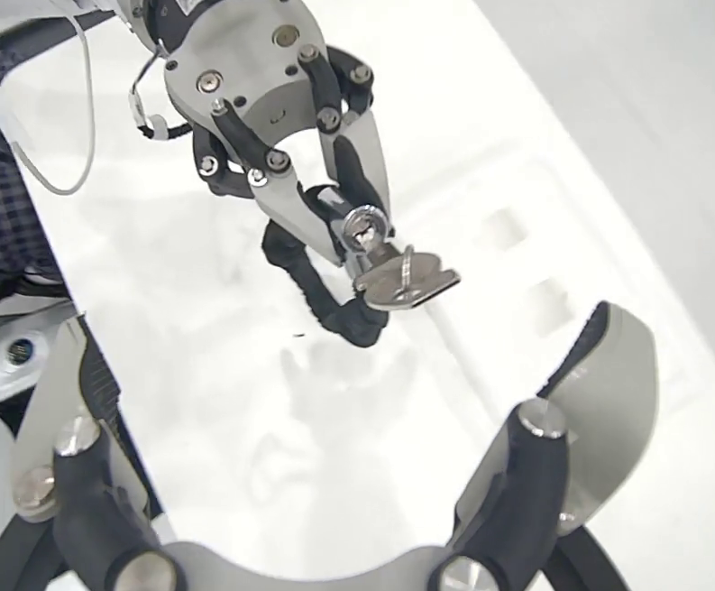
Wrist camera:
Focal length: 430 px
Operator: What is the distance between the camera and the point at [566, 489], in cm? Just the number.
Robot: 7.8
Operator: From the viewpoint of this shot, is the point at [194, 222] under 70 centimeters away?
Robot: Yes
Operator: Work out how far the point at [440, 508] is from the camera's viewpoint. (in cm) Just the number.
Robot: 45.2
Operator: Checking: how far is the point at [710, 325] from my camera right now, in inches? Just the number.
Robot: 44.4
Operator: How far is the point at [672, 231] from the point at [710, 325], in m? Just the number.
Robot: 0.261
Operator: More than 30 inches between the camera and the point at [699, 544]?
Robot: No
